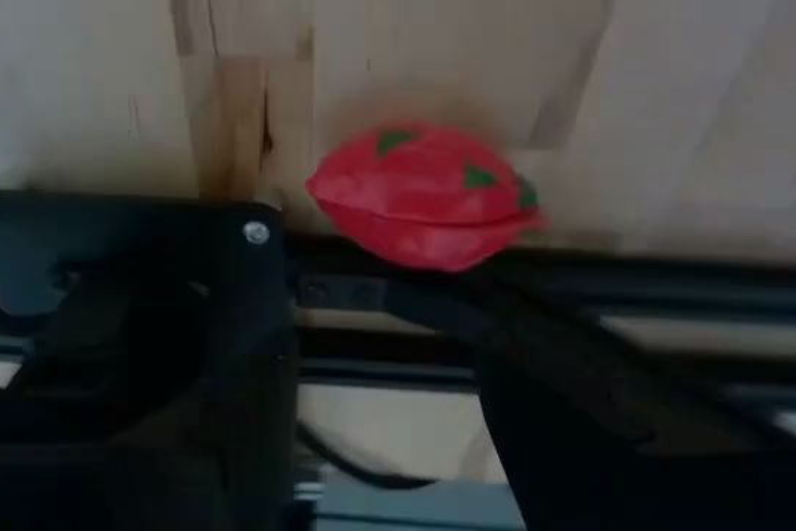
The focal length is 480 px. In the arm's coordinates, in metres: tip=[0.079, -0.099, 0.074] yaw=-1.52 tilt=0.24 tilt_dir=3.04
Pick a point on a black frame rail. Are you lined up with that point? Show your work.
Black frame rail: at (695, 280)
Going straight down, the gripper lands at: (382, 235)
Gap right in the image ≈ 0.133 m
Gap up in the image ≈ -0.037 m
Image right, in the arm's axes = (cos(yaw), sin(yaw)) = (cos(-1.52), sin(-1.52)) = (0.051, -0.999)
Image up, in the arm's axes = (-sin(yaw), cos(yaw)) = (0.999, 0.051)
Move = gap right × image right + gap up × image up = 0.133 × (0.051, -0.999) + (-0.037) × (0.999, 0.051) = (-0.030, -0.135) m
New position = tip + move = (0.079, -0.099) + (-0.030, -0.135) = (0.049, -0.234) m
Distance to move = √((-0.030)² + (-0.135)²) = 0.138 m
Lined up (within 0.02 m)? 0.138 ≥ 0.02, so no
